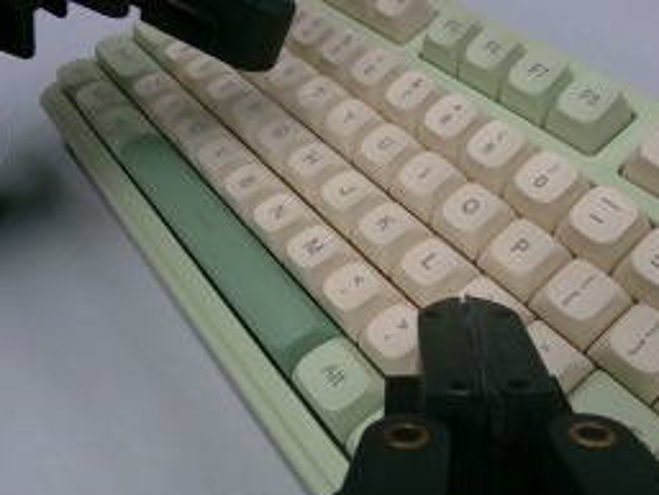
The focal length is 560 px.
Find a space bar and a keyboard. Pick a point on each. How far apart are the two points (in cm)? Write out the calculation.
Space bar: at (278, 311), depth ≈ 14.8 cm
Keyboard: at (398, 173), depth ≈ 16.2 cm
Gap across the image ≈ 5.1 cm
Depth gap = 16.2 − 14.8 = 1.4 cm
Straight-line distance = √(gap across the image² + depth gap²) = √(5.1² + 1.4²) = 5.3 cm
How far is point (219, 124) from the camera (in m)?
0.194
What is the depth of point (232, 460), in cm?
15.8
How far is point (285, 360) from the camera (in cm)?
14.1
